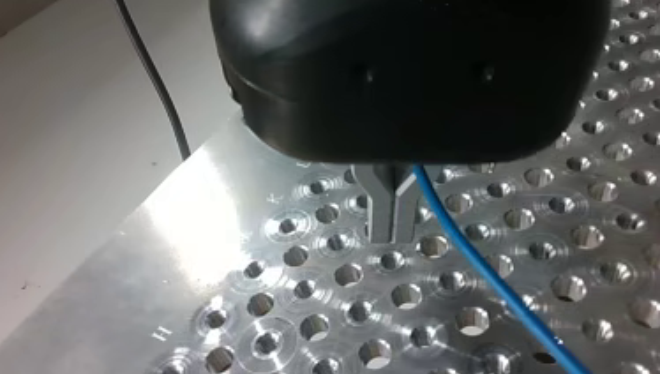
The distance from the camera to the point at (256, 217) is 0.19 m.
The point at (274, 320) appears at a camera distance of 0.16 m.
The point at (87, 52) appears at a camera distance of 1.86 m.
